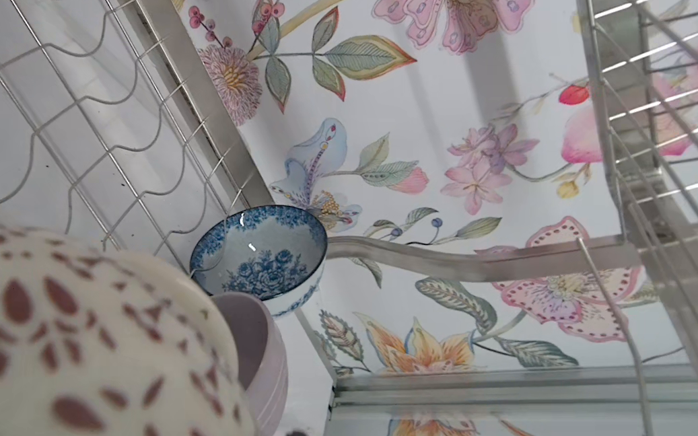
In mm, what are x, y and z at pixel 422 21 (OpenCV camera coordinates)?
(63, -170, 431)

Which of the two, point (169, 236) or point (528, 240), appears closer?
point (169, 236)

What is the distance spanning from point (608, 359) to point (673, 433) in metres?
0.082

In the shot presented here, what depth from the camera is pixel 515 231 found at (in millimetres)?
543

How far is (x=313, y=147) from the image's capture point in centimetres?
52.1

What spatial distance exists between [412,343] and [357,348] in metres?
0.081

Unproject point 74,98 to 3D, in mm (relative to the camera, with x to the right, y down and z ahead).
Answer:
(-184, -75, 269)

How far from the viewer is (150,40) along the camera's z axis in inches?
13.81

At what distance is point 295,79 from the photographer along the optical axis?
1.562ft

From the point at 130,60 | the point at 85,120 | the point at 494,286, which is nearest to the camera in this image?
the point at 85,120

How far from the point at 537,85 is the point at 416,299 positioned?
28.5cm

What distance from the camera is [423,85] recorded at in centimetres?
46.6

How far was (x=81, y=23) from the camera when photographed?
0.938 feet

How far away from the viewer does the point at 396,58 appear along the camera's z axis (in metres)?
0.455

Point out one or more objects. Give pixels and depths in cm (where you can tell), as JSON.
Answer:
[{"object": "white lattice bowl", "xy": [10, 376]}, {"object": "blue floral bowl", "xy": [258, 253], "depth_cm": 42.2}, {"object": "lilac bowl", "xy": [258, 349], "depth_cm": 26.2}]

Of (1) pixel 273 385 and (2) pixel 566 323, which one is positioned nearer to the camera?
(1) pixel 273 385

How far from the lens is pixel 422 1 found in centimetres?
42.1

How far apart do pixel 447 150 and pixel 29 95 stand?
0.393 metres
